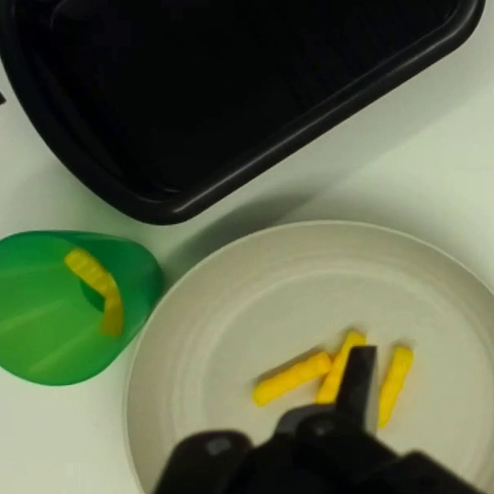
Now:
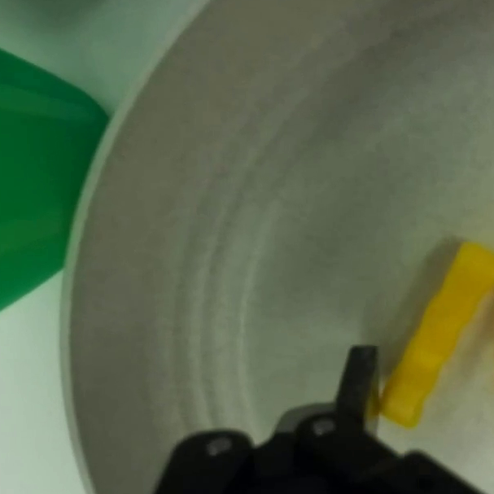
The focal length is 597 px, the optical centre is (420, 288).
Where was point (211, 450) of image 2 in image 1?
on the gripper
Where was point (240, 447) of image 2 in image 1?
on the gripper
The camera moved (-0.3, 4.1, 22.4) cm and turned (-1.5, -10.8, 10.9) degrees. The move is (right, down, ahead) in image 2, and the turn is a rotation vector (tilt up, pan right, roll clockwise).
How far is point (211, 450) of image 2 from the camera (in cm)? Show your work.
Match in image 1: it moves with the camera, so can't triangulate
Estimated depth ≈ 10.6 cm
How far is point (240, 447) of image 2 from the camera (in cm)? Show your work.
Match in image 1: it moves with the camera, so can't triangulate
Estimated depth ≈ 10.8 cm
